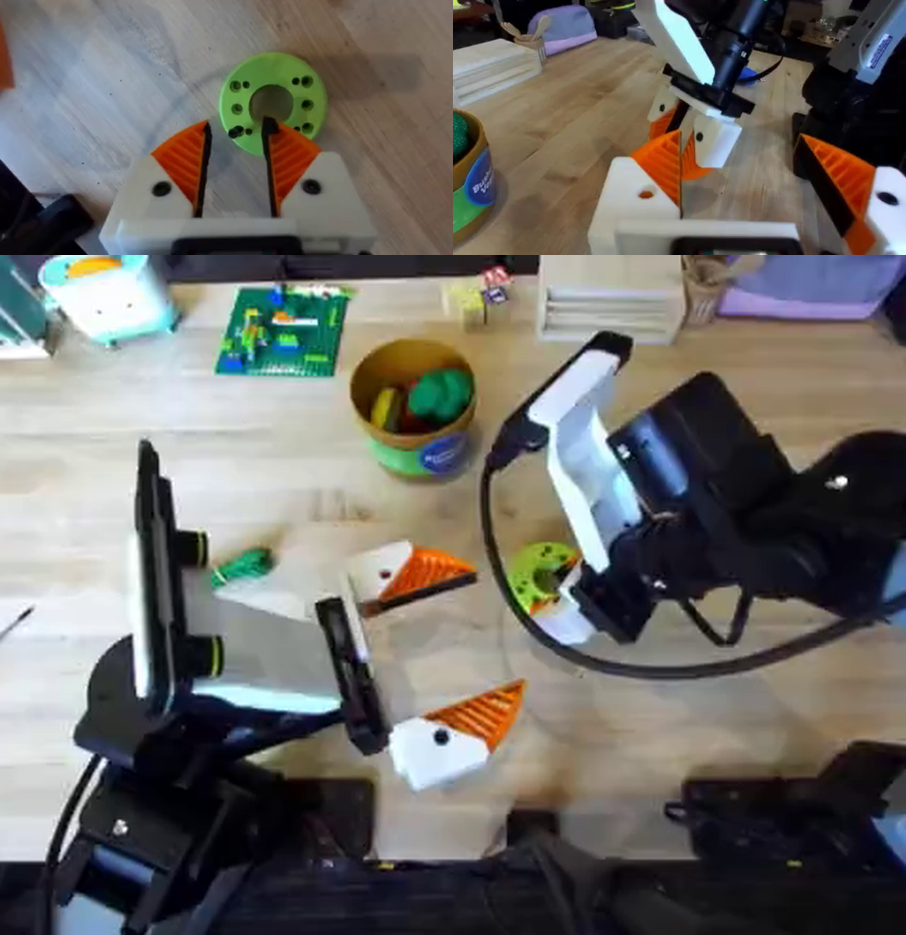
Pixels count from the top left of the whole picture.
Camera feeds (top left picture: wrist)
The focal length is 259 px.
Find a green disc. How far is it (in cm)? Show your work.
Position in the image: (272, 103)
Edges: (220, 117), (323, 83)
Size in pixels = sqrt((323 - 220)^2 + (117 - 83)^2) = 108 px
Real size ≈ 9.1 cm
Distance = focal length * real size / size in pixels = 259 * 9.1 / 108 = 21.8 cm
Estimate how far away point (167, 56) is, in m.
0.245
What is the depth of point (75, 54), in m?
0.253
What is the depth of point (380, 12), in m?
0.226
